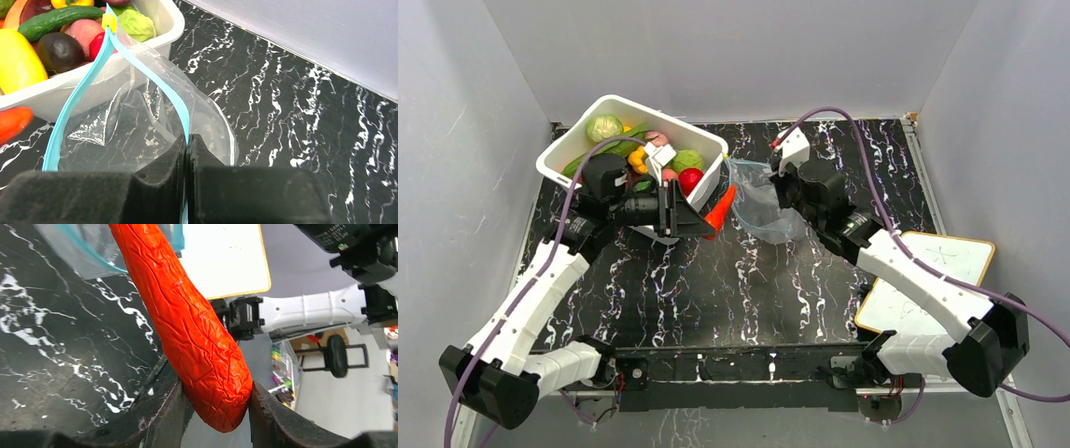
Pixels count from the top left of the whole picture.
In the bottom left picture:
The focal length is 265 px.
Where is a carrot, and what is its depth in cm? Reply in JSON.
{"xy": [179, 300], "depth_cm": 12.2}
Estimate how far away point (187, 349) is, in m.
0.122
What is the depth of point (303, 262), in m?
0.726
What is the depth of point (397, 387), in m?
2.463
